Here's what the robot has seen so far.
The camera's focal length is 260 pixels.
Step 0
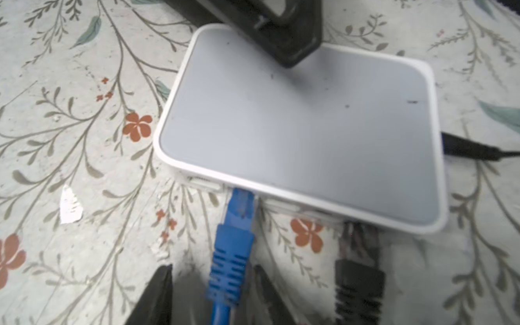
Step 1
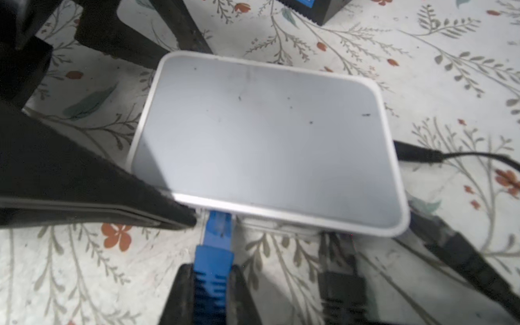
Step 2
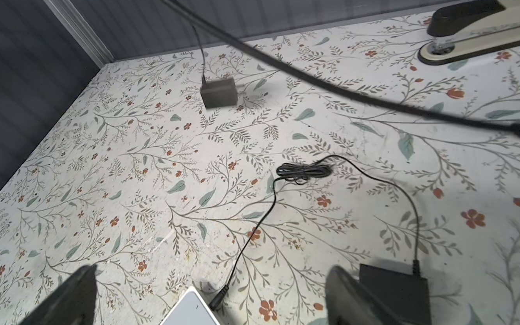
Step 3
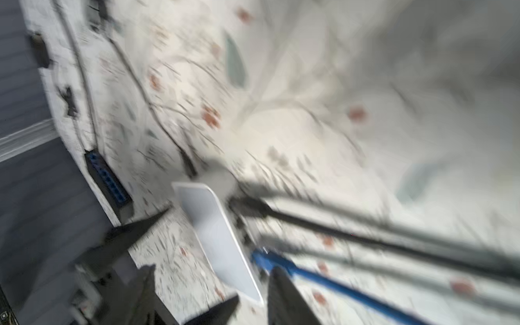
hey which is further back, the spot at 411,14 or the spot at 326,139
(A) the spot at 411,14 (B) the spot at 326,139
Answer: B
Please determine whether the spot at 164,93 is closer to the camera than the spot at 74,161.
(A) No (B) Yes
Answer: B
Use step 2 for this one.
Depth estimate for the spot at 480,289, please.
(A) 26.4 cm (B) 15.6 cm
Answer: A
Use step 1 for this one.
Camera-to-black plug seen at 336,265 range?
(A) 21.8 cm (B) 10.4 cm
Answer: B
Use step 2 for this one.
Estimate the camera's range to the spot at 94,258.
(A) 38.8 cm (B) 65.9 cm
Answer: A
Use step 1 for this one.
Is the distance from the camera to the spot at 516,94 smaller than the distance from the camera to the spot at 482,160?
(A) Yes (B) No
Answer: B
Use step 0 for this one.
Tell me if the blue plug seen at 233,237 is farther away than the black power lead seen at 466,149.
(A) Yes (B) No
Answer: B
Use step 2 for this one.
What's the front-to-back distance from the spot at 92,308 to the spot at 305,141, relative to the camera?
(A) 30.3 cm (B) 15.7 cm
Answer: A
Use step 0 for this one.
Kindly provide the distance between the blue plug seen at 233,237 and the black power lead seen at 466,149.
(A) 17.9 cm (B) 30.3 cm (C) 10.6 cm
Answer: C
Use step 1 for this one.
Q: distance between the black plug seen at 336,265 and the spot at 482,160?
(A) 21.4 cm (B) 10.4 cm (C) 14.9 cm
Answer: B
